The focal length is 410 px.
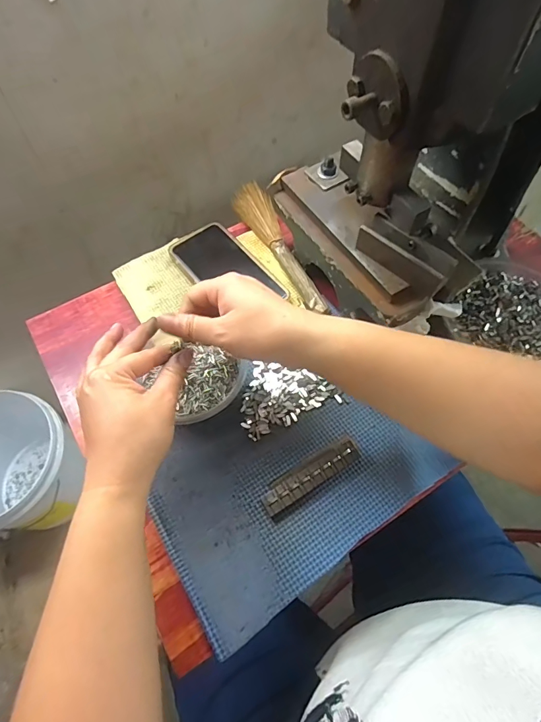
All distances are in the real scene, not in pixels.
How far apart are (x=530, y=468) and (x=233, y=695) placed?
0.386 metres

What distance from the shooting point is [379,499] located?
0.373 m

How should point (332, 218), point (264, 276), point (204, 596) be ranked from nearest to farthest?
point (204, 596) < point (332, 218) < point (264, 276)

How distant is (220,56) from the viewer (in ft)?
1.702

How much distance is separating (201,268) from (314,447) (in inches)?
9.72

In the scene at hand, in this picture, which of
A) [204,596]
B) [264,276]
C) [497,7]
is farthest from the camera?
[264,276]

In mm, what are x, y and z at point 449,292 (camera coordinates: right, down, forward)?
(177, -68, 405)

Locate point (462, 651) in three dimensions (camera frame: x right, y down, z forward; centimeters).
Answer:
(10.7, 16.1, 22.7)

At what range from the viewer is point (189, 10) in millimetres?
468

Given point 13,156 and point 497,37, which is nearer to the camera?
point 497,37

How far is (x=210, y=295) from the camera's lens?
0.328m

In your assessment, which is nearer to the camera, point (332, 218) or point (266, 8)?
point (332, 218)

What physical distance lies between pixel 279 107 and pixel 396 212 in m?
0.321

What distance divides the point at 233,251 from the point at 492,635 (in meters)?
0.434

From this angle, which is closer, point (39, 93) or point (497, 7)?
point (497, 7)

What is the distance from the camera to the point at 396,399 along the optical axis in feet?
1.004

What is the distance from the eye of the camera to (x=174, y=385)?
318mm

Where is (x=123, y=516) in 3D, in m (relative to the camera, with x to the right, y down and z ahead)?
(-0.094, 0.100, 0.263)

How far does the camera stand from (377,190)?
37.3 centimetres

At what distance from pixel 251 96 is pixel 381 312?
389mm

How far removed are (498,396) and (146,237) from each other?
23.75 inches

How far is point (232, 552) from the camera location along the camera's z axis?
1.161 feet

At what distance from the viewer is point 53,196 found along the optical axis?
57.6 cm
